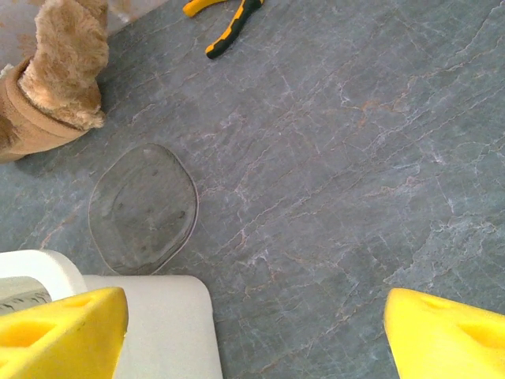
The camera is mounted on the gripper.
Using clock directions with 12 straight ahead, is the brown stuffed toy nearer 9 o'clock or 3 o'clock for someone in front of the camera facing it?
3 o'clock
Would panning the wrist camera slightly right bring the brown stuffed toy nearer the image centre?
no
